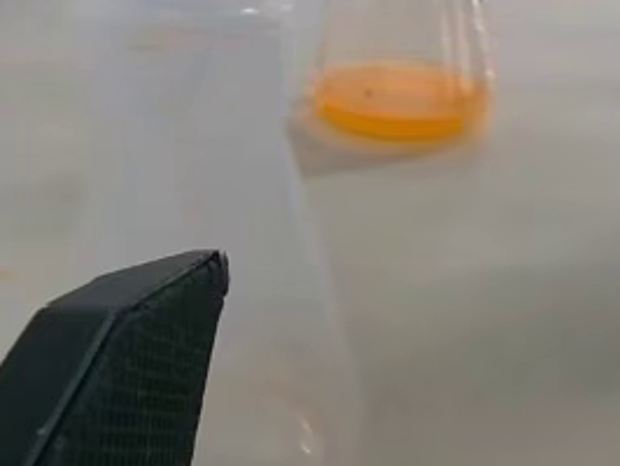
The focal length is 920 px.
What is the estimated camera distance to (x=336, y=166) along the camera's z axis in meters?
0.419

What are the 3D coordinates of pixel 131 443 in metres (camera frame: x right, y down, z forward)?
(-0.014, 0.017, 0.078)

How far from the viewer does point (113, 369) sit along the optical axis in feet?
0.247

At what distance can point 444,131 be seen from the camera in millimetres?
447

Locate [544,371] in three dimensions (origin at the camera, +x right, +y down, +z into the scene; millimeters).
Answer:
(73, 44, 282)

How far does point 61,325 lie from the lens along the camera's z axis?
0.080 m

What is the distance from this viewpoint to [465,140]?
1.470ft

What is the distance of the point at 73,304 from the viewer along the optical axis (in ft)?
0.275

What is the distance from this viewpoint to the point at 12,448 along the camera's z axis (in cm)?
6.6

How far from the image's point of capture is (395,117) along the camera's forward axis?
0.439 meters

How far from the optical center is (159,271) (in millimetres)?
98

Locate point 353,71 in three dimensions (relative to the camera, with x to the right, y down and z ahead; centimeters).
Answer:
(2.1, -7.6, 43.6)
